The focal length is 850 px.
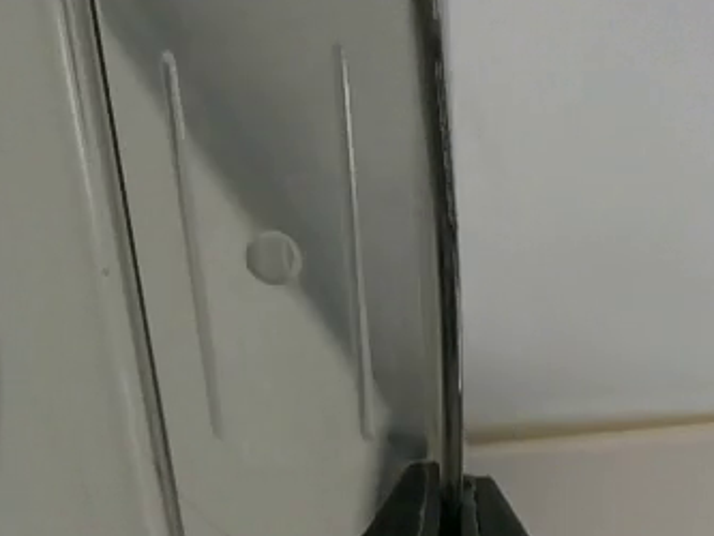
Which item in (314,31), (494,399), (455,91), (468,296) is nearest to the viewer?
(314,31)

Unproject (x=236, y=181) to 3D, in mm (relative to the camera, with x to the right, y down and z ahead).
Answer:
(-27, -19, 202)

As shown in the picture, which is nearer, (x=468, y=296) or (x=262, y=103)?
(x=262, y=103)

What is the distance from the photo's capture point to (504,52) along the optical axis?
523 millimetres

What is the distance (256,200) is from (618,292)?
1.828ft

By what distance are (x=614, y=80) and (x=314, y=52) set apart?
380 millimetres

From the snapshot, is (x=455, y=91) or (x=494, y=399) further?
(x=494, y=399)

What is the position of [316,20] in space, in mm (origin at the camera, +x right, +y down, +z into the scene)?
(-8, -52, 188)

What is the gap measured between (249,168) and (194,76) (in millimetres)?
23

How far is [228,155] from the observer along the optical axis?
200 millimetres

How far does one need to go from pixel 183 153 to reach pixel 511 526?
12.9cm

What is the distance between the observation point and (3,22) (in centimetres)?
19.9

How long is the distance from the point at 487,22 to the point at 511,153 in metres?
0.110

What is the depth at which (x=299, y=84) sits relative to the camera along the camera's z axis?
0.632ft

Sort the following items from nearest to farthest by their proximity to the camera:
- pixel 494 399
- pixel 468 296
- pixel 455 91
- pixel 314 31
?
pixel 314 31, pixel 455 91, pixel 468 296, pixel 494 399

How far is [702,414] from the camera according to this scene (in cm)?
83.2

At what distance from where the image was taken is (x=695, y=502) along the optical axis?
0.783m

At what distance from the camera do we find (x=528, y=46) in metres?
0.515

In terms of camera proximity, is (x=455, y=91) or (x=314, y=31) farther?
(x=455, y=91)

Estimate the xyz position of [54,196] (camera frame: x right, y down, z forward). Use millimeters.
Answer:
(-70, -16, 210)

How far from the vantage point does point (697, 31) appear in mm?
482

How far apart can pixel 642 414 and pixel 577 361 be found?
0.122m

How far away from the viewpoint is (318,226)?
201 mm
